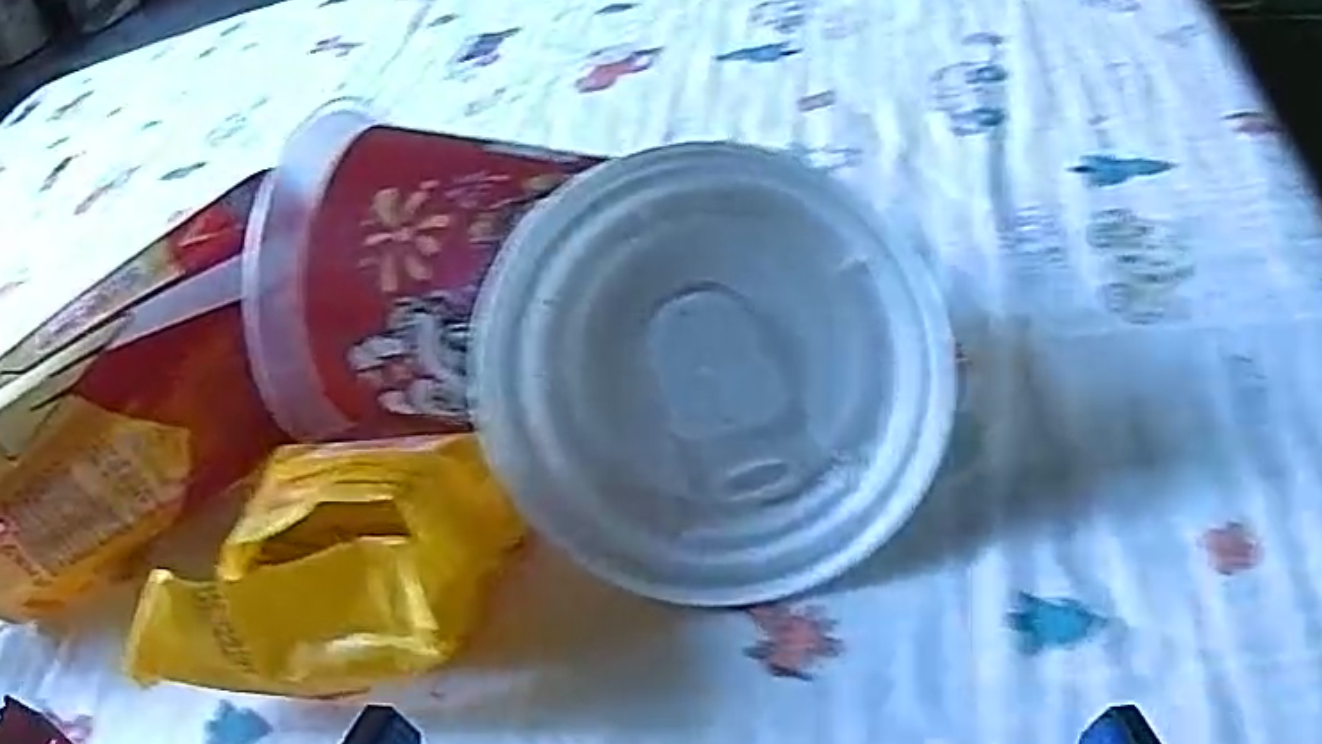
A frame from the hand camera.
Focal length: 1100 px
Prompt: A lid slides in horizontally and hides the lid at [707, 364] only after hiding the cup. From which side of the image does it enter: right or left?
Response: left

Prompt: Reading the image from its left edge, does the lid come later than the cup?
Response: yes

